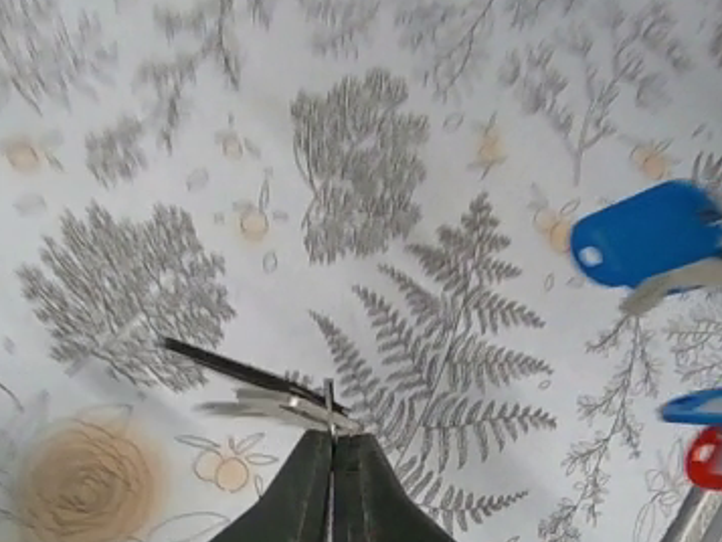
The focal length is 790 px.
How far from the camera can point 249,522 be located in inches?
3.70

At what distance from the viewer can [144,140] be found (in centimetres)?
25.2

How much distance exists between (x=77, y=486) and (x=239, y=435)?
0.165ft

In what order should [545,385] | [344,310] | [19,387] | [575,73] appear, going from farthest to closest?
[575,73] → [545,385] → [344,310] → [19,387]

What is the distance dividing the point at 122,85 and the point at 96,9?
0.03 meters

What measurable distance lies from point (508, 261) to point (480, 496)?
0.285 feet

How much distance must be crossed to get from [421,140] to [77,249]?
0.13 meters

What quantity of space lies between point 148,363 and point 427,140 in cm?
12.8

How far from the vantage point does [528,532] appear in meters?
0.28

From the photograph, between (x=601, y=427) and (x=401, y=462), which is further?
(x=601, y=427)

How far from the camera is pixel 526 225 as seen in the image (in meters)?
0.30

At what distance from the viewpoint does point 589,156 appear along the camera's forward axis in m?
0.32

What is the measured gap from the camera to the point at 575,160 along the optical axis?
0.32 m

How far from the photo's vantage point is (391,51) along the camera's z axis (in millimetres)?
294

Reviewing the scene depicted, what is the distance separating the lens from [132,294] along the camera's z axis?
240 mm

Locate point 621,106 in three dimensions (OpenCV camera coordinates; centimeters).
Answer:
(10.7, -6.7, 33.2)

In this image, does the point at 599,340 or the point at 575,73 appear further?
the point at 575,73

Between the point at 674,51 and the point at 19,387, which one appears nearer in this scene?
the point at 19,387

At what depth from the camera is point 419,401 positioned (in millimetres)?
270

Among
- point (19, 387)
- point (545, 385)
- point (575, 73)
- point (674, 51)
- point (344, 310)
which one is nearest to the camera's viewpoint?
point (19, 387)

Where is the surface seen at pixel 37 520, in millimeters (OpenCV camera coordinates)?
(-93, 71, 216)

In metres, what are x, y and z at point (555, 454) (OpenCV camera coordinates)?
(0.072, 0.068, 0.287)

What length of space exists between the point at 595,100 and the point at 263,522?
0.902 ft
